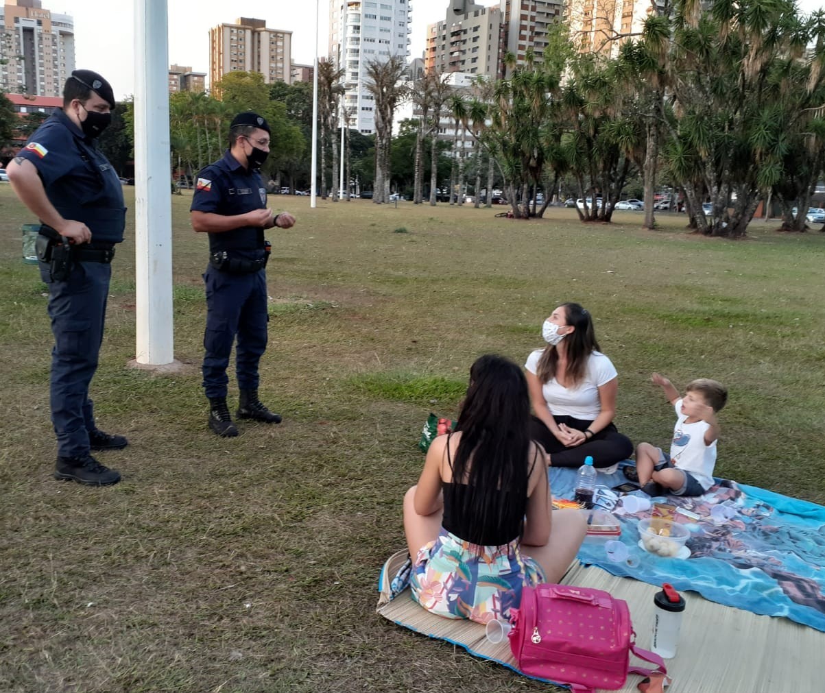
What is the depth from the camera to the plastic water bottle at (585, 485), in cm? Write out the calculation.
Edge pixels: (589, 455), (583, 507)
Actual span across the line of sight ≈ 31.7 cm
Apparent span = √((589 - 583)² + (507 - 455)²) = 52 px
Focal length ≈ 750 px
Depth = focal length · actual span / apparent span = 750 · 31.7 / 52 = 457.2 cm
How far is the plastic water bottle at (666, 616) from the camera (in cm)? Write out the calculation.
Edge pixels: (670, 584), (666, 659)
Actual span across the line of sight ≈ 28.1 cm
Apparent span = √((670 - 666)² + (659 - 584)²) = 75 px
Depth = focal length · actual span / apparent span = 750 · 28.1 / 75 = 281.0 cm
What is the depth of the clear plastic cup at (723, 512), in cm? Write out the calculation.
Edge pixels: (709, 512), (737, 512)
Actual span across the line of sight ≈ 15.4 cm
Apparent span = 737 - 709 = 28 px
Depth = focal length · actual span / apparent span = 750 · 15.4 / 28 = 412.5 cm
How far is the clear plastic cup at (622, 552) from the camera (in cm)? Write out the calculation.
Edge pixels: (604, 550), (637, 558)
Actual span across the line of sight ≈ 16.8 cm
Apparent span = √((637 - 604)² + (558 - 550)²) = 34 px
Depth = focal length · actual span / apparent span = 750 · 16.8 / 34 = 370.6 cm
